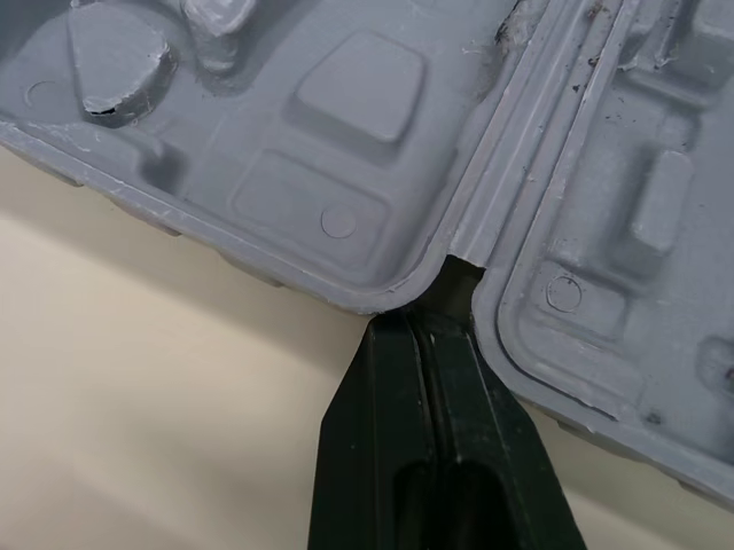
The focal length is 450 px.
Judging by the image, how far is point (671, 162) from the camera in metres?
0.10

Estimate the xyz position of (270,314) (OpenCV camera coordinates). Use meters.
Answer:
(-0.022, 0.008, 0.100)

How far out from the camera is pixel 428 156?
105 millimetres

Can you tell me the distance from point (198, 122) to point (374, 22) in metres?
0.05

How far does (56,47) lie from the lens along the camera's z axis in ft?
0.34

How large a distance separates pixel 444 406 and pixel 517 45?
0.265 ft

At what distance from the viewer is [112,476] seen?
92 millimetres

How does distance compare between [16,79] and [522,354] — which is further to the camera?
[16,79]

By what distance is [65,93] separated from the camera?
0.10m

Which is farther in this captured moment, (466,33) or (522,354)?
(466,33)

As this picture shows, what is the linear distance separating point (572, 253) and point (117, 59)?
0.11m

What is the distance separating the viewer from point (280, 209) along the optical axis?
10.1 cm

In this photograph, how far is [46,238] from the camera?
104 millimetres

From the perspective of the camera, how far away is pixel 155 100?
10.4cm

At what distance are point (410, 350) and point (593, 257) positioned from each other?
0.167ft

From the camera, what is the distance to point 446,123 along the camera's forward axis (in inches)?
4.23

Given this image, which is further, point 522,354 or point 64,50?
point 64,50

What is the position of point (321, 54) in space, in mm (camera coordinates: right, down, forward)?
(-12, -55, 110)

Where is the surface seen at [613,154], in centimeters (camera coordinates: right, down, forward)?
(5.7, -2.9, 10.6)

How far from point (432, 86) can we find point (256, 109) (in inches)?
1.70

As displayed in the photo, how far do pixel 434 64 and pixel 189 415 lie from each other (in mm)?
100
